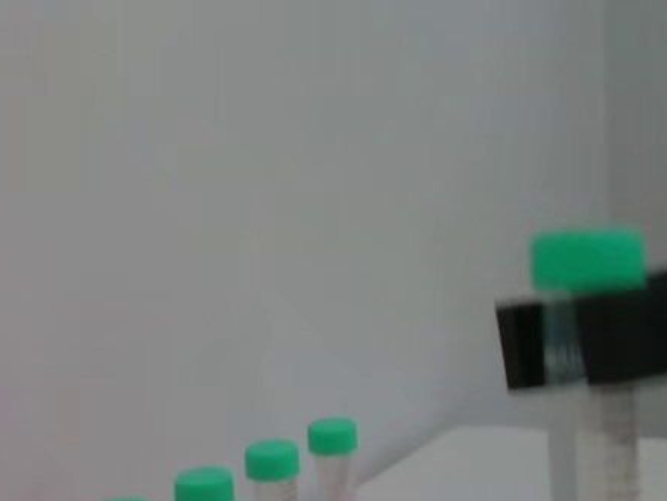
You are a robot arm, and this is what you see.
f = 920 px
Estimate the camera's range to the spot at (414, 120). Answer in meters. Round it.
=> about 0.75 m
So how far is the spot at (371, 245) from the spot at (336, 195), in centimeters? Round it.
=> about 6 cm
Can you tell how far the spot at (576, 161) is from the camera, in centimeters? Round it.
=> about 103 cm
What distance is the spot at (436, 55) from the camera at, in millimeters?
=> about 781 mm
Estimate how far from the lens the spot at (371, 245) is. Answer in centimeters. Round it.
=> about 70 cm
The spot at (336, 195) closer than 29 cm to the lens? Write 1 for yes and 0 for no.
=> 0
